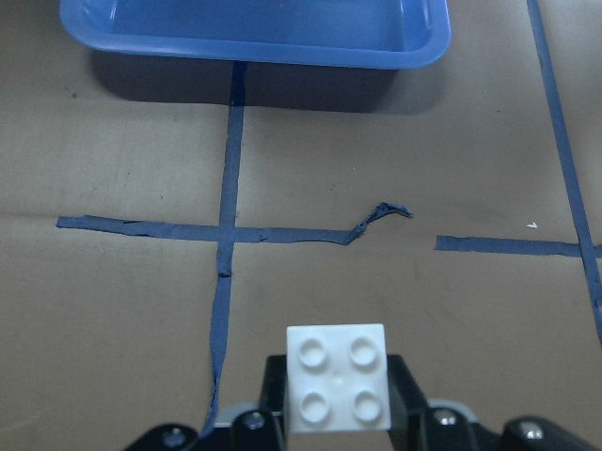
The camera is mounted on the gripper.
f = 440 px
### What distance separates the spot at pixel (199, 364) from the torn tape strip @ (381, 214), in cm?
14.5 centimetres.

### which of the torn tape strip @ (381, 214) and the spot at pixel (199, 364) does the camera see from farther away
The torn tape strip @ (381, 214).

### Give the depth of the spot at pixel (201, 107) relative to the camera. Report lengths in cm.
30.3 centimetres.

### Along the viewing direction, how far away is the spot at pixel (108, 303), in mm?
252 millimetres.

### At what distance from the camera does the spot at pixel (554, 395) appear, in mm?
257 millimetres.

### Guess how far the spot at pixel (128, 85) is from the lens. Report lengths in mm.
304 millimetres.

